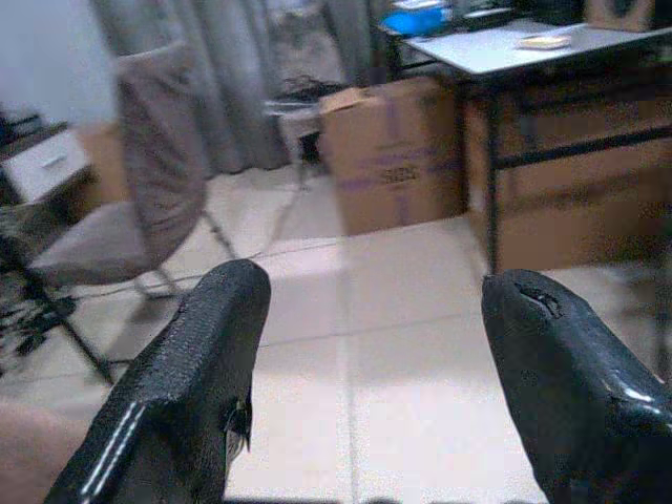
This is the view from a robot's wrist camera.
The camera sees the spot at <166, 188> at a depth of 106.8 centimetres.
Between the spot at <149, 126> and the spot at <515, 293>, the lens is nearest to the spot at <515, 293>.
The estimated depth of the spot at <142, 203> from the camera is 102.0 centimetres.
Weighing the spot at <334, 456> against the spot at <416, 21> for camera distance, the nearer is the spot at <334, 456>.
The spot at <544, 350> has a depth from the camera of 7.3 centimetres.
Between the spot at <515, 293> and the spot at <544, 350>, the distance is 1.4 centimetres.
